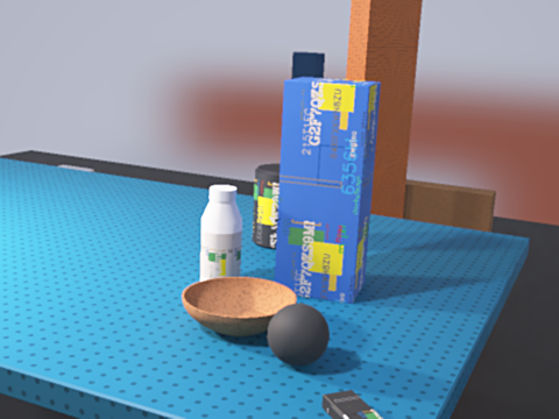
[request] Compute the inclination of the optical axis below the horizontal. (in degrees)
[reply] 14
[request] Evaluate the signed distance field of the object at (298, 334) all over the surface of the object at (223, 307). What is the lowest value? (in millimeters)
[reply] 13
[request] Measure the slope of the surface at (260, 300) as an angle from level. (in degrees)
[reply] 41
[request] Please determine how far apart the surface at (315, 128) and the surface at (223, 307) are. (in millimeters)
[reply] 218
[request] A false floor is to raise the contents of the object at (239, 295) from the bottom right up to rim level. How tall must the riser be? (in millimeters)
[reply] 27
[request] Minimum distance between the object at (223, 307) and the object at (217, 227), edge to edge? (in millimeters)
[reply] 39
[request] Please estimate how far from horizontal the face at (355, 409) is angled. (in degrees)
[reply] 0
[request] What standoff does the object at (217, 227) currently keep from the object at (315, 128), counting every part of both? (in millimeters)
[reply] 41
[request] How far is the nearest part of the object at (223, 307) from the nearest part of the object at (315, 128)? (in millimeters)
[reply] 52
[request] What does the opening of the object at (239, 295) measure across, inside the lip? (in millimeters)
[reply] 113
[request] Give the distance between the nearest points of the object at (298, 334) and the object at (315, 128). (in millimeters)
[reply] 143
